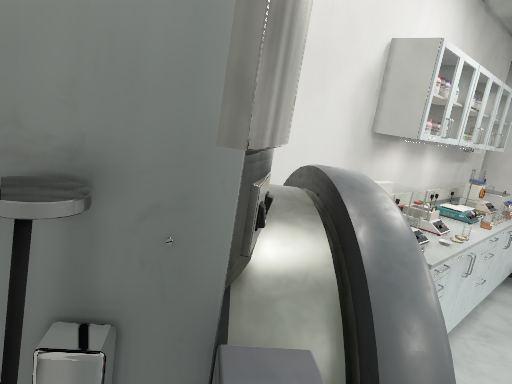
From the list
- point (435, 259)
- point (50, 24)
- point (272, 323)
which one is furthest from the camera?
point (435, 259)

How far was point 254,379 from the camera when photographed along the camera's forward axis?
34.2 cm

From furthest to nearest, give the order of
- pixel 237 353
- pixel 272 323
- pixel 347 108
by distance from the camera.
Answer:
pixel 347 108, pixel 272 323, pixel 237 353

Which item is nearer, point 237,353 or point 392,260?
point 237,353

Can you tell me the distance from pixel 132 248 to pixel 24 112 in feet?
0.489

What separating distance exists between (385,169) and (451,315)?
1196 millimetres

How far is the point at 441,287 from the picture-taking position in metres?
2.427

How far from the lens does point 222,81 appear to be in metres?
0.337

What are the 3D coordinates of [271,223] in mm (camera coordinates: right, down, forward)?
(24, 49, 593)

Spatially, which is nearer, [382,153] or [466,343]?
[382,153]

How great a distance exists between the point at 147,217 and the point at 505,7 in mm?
4404

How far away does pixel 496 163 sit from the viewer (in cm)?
487.9

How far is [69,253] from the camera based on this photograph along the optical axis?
35.4 cm

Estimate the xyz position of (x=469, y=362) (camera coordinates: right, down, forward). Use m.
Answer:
(1.564, 1.249, 2.790)

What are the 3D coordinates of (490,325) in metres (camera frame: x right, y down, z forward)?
(2.111, 1.202, 3.429)

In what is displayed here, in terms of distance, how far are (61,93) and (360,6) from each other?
2.234 metres

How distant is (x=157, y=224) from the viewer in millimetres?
359

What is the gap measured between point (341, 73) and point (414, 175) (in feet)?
5.285

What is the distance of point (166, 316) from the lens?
38.1 centimetres

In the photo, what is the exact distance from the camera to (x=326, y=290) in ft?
1.717

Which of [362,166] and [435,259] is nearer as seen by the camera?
[435,259]

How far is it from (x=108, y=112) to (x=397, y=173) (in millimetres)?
3098

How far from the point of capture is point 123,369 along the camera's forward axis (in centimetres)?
38.8
